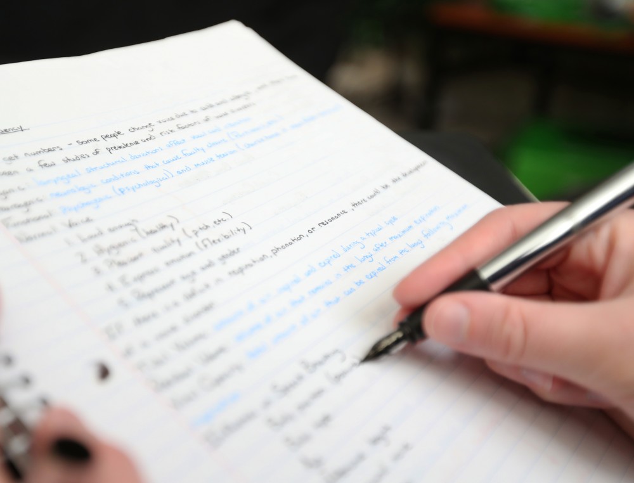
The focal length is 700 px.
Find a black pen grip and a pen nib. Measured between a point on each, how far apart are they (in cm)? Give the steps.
Black pen grip: pixel (457, 286), depth ~ 21.8 cm
Pen nib: pixel (386, 346), depth ~ 21.6 cm
Difference in the image plane ~ 2.9 cm
Depth difference = 21.8 - 21.6 = 0.2 cm
Straight-line distance = sqrt(difference in the image plane**2 + depth difference**2) = sqrt(2.9**2 + 0.2**2) = 2.9 cm
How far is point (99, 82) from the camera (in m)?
0.254
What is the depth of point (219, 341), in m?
0.204
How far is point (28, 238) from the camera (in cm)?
20.6
